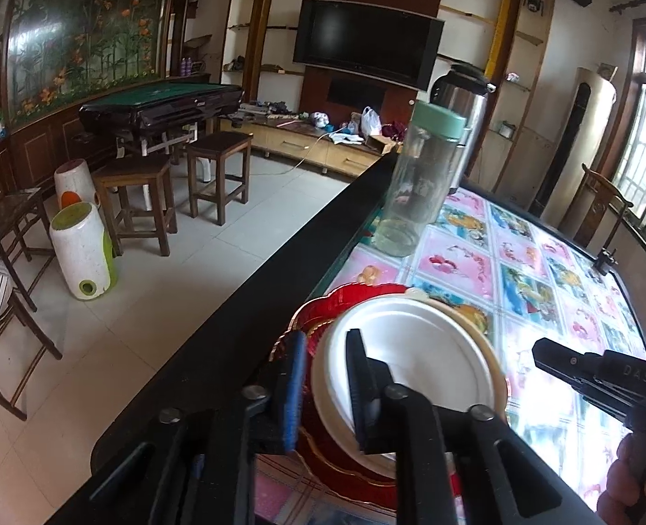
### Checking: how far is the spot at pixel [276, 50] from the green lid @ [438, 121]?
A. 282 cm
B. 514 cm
A.

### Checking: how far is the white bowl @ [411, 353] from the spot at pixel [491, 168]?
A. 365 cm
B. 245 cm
B.

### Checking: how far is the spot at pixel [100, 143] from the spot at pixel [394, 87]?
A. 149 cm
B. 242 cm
B.

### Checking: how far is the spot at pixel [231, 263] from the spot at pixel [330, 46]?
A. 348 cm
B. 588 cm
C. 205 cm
C.

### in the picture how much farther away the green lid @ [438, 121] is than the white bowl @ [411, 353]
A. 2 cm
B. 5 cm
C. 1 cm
B.

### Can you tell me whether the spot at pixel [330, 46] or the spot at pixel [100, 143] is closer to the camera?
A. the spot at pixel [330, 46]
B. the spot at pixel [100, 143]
B.

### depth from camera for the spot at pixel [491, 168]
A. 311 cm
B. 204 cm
B.

